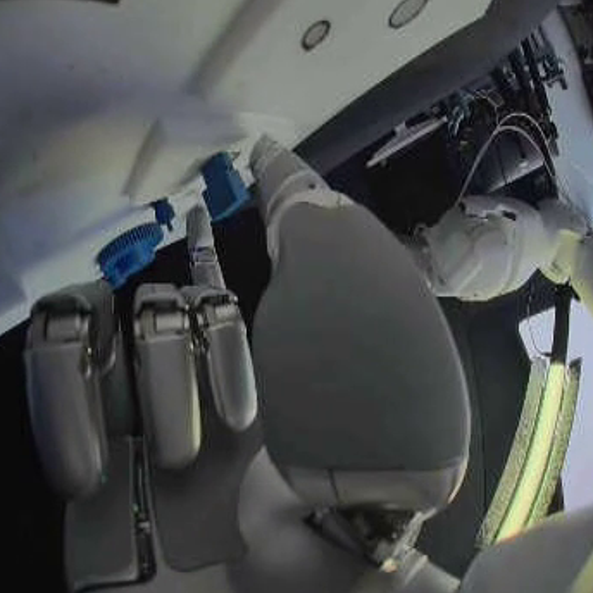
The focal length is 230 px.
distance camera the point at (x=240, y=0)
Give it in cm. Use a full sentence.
In camera coordinates, the point at (x=240, y=0) has a depth of 4.1 centimeters.
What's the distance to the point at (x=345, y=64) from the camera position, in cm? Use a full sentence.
The point at (x=345, y=64) has a depth from the camera of 9.8 centimeters.
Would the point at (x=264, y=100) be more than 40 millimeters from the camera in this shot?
yes
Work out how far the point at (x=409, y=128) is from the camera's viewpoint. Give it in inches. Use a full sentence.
The point at (x=409, y=128) sits 46.1 inches from the camera.
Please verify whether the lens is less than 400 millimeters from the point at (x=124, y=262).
yes
